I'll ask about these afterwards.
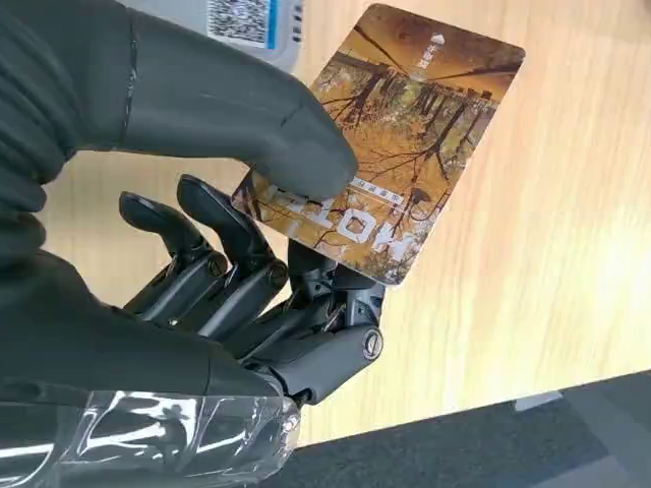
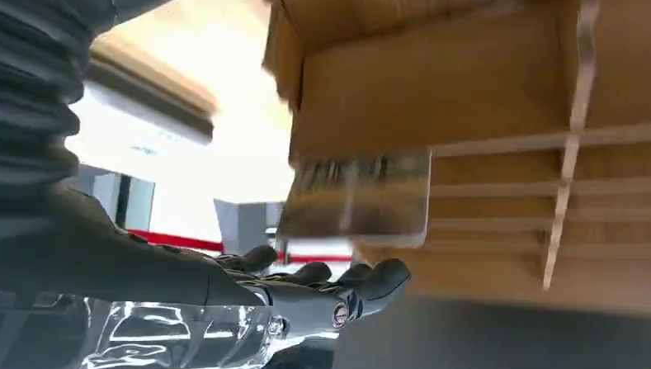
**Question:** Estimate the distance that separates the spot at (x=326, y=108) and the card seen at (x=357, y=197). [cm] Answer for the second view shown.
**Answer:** about 4.4 cm

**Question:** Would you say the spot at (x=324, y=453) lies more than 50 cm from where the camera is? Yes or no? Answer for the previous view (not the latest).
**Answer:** yes

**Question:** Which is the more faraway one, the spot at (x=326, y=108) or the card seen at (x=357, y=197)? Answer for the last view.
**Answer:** the spot at (x=326, y=108)

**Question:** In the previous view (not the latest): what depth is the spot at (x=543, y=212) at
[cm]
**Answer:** about 28.0 cm

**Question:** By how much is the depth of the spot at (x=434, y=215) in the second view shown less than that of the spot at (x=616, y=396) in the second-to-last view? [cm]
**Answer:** 102.4 cm

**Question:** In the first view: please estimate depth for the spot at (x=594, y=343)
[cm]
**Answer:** about 33.3 cm

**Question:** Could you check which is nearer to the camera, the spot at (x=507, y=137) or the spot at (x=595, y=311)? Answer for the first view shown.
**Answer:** the spot at (x=507, y=137)

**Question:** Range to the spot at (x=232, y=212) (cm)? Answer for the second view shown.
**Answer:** about 168.3 cm

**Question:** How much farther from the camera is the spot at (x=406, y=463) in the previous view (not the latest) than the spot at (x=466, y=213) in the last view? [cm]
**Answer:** 121.8 cm

